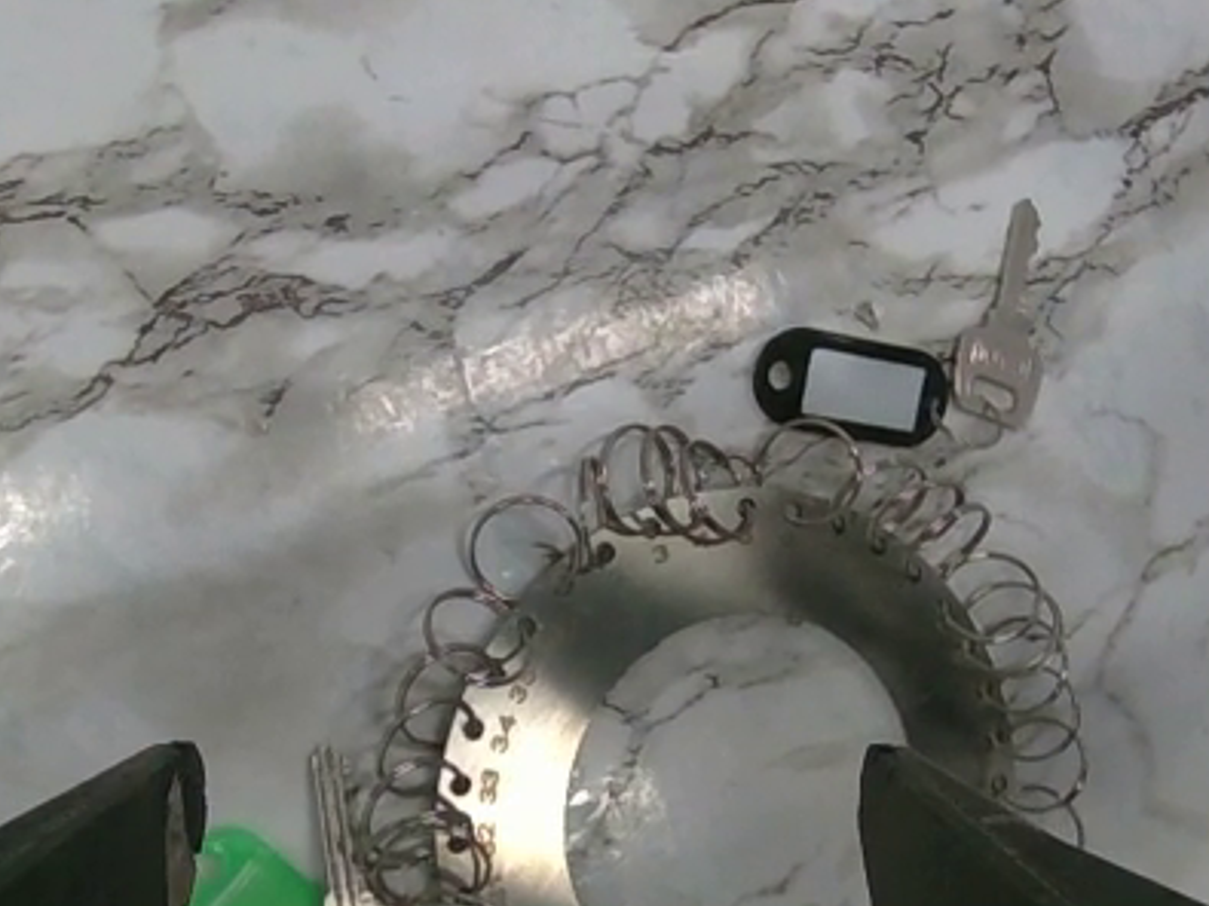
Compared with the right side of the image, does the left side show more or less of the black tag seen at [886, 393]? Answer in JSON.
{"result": "less"}
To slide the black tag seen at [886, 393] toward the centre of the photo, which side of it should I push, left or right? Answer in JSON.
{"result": "right"}
